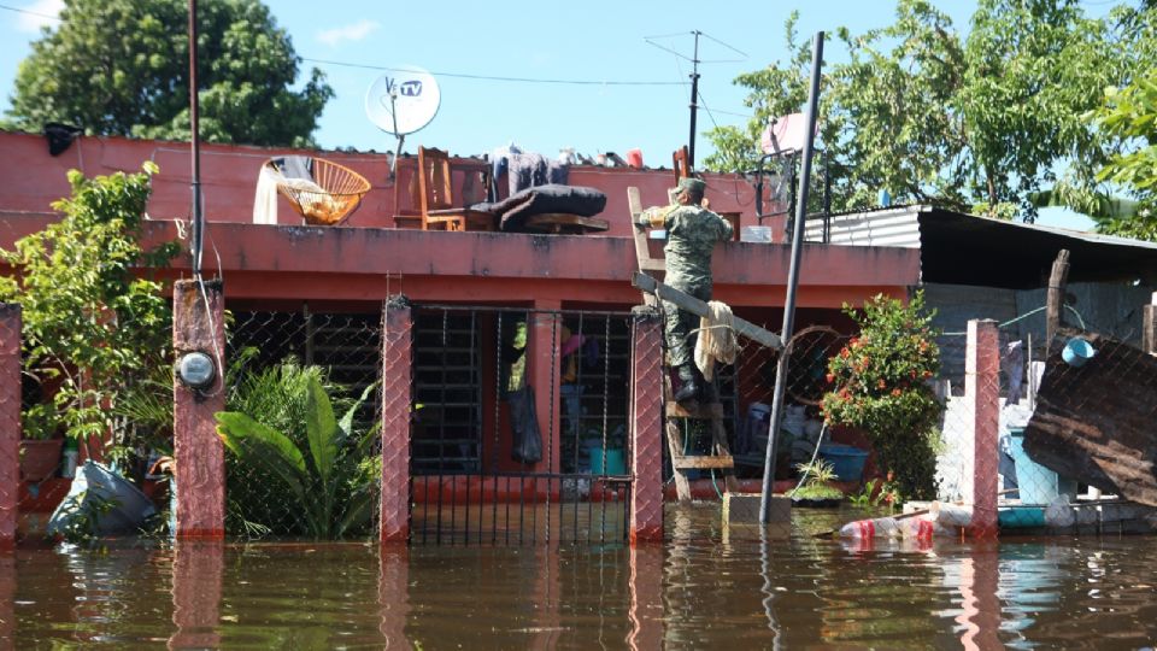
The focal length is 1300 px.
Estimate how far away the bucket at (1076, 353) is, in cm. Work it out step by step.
Edge pixels: (1063, 361), (1090, 341)
Physical span ≈ 26.3 cm
Span in the image = √((1090 - 1063)² + (361 - 341)²) = 34 px
Distance = focal length · physical span / span in the image = 1300 · 26.3 / 34 = 1005.6 cm
